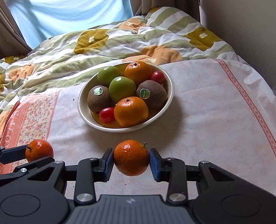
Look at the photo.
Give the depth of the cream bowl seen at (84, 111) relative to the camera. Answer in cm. 30.5
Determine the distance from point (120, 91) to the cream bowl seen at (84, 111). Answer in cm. 8.5
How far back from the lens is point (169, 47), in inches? 29.9
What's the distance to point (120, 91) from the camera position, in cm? 29.8
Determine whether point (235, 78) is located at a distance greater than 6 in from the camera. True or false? true
